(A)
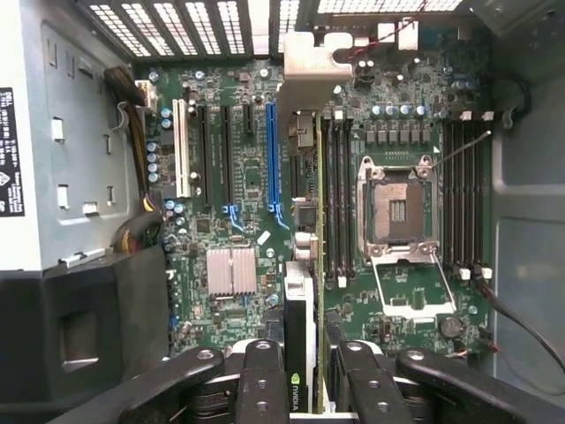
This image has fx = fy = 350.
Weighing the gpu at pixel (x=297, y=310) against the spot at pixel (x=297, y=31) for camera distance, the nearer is the gpu at pixel (x=297, y=310).
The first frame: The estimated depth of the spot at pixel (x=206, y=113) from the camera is 30.8 cm.
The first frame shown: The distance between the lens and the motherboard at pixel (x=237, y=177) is 32.1 cm.
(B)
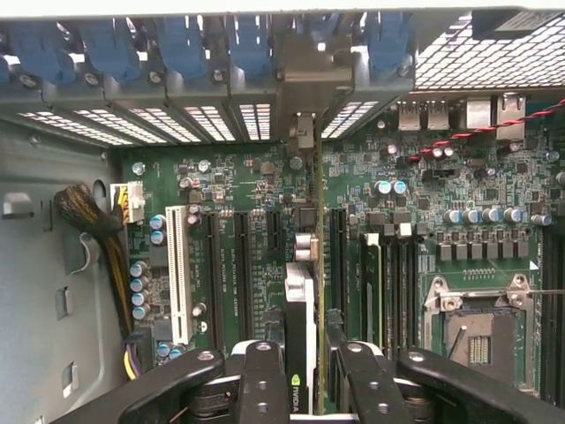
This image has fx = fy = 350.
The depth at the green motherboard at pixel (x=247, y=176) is 22.3 cm.
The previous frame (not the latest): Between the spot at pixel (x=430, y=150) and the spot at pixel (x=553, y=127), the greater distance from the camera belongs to the spot at pixel (x=430, y=150).
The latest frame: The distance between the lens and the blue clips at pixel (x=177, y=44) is 9.9 cm.
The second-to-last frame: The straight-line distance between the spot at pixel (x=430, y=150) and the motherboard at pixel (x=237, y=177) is 18.2 cm.
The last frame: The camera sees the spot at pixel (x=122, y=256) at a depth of 21.0 cm.
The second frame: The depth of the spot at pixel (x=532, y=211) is 23.0 cm.
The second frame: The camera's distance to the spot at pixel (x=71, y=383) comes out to 17.1 cm.
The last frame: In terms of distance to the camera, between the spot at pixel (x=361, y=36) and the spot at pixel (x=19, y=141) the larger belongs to the spot at pixel (x=19, y=141).
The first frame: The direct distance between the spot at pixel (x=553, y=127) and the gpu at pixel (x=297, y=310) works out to 25.9 cm.
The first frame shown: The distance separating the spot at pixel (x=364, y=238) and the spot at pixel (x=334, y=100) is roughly 13.1 cm.
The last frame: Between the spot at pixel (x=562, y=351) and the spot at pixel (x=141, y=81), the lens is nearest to the spot at pixel (x=141, y=81).
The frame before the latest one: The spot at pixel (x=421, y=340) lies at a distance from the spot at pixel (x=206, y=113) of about 29.5 cm.
